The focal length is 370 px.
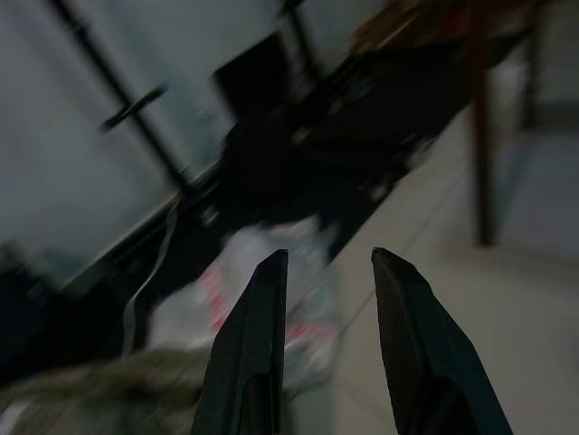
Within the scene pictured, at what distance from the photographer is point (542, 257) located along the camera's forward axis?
0.869 meters

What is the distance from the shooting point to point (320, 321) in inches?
35.77

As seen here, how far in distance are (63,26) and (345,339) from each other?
1.086m

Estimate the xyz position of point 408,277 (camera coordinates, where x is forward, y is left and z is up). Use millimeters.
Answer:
(90, -30, -16)

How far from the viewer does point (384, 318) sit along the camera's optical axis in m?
0.095

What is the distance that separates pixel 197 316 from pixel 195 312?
0.016 metres

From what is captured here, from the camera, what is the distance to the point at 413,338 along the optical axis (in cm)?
7.3

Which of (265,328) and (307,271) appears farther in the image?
(307,271)

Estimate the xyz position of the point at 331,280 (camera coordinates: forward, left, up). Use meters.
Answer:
(1.020, -0.118, -0.186)

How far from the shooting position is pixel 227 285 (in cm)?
86.3

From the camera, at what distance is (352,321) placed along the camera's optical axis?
90.3 cm

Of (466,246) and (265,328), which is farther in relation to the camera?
(466,246)

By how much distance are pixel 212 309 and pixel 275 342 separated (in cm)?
83.0

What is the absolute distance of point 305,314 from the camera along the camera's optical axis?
3.019 feet

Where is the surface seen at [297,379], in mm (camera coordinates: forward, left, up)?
(815, -17, -371)

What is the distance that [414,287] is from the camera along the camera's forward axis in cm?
8.6

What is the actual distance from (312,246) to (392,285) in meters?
1.002

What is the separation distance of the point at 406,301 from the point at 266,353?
0.034 metres

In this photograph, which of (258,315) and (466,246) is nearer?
(258,315)

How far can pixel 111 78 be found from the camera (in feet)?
3.598

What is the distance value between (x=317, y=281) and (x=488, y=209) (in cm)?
46.1
